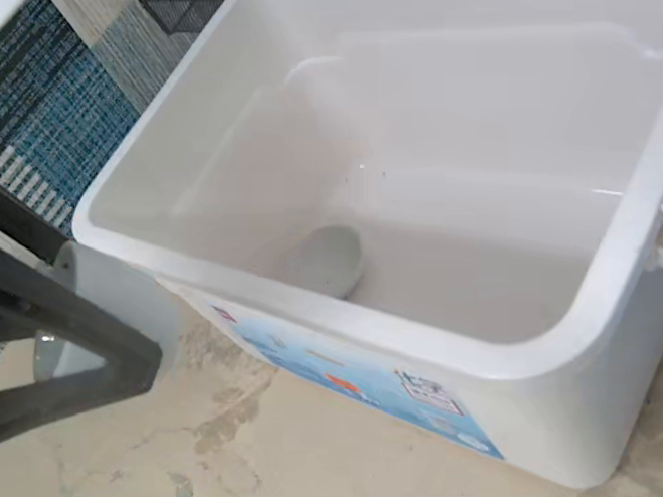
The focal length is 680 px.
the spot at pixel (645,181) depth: 10.0 inches.
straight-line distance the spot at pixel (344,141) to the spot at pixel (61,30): 15.2 inches.
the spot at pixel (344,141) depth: 22.4 inches.
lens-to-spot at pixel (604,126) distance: 16.9 inches.
